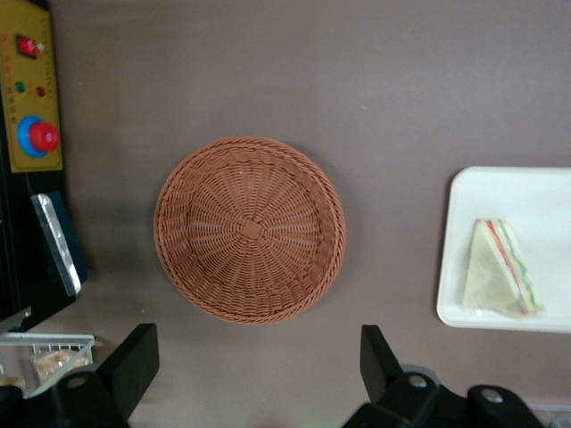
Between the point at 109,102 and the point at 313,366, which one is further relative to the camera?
the point at 313,366

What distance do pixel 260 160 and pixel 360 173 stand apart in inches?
6.27

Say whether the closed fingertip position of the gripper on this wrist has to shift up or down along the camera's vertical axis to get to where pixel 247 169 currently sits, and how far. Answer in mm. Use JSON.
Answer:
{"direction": "up", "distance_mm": 129}

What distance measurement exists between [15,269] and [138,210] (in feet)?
0.607

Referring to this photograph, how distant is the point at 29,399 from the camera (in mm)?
104

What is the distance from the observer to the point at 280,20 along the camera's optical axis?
1.664 feet

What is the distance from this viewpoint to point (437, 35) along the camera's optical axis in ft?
1.627

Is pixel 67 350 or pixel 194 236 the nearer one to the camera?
pixel 194 236

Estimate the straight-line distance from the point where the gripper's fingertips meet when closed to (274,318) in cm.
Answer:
40.4

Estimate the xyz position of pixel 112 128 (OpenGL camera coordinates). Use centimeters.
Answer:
(-28.4, 14.6, -55.8)

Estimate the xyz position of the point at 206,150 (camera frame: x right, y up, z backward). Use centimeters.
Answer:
(-11.7, 9.9, -49.8)

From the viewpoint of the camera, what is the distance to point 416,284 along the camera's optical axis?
1.898 ft

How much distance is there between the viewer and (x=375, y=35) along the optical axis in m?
0.502

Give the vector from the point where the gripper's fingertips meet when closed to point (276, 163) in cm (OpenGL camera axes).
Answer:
(-0.6, 13.6, -36.4)

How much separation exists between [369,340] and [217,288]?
48.0 centimetres

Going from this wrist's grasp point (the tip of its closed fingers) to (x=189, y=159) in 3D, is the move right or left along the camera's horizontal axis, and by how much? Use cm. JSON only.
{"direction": "left", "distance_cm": 13.1}

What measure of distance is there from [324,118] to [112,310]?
0.505 meters

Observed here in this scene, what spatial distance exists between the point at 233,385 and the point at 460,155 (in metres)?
0.564

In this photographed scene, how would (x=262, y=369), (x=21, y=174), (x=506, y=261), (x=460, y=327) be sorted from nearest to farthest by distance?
(x=21, y=174), (x=506, y=261), (x=460, y=327), (x=262, y=369)

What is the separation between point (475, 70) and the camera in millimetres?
502

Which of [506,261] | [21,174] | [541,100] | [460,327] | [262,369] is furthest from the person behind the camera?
[262,369]

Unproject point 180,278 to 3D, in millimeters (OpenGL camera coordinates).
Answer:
(-171, -96, -552)

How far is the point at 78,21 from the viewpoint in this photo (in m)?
0.527

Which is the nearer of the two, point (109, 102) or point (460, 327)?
point (109, 102)

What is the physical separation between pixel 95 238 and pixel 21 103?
0.767 feet

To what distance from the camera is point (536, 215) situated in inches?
21.10

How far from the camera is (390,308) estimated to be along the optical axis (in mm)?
591
